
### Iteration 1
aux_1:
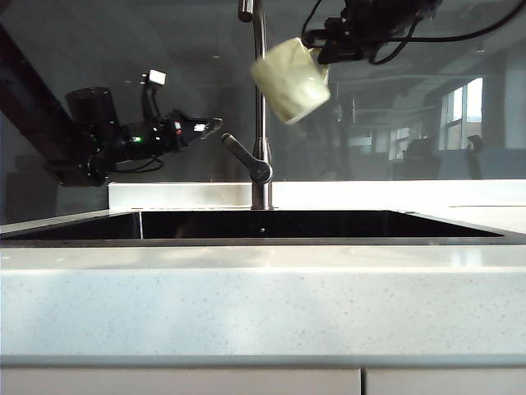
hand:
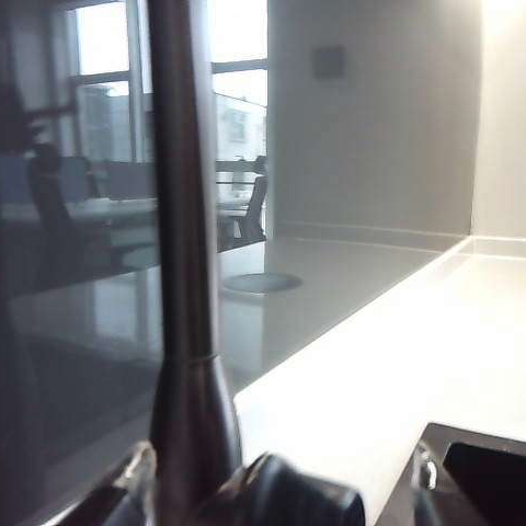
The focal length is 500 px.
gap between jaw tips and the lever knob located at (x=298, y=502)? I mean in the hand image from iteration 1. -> 0.061m

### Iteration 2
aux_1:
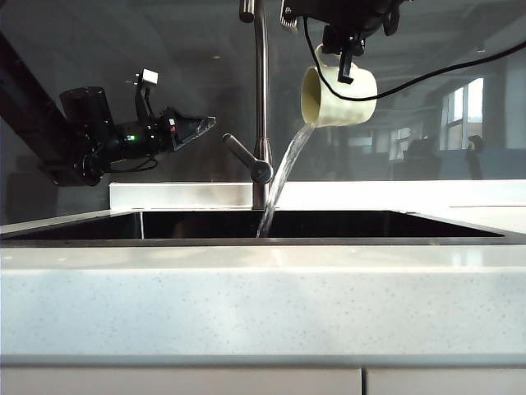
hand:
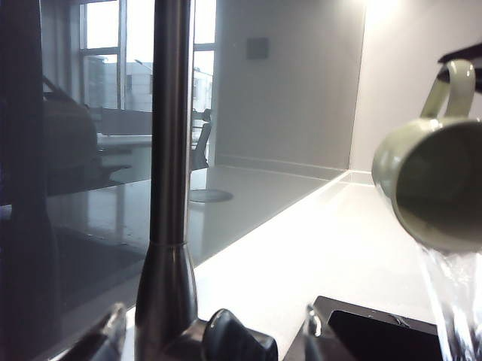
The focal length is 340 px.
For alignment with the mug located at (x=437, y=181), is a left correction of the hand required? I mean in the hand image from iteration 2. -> no
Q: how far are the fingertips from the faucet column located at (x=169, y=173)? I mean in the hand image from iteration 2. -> 0.115m
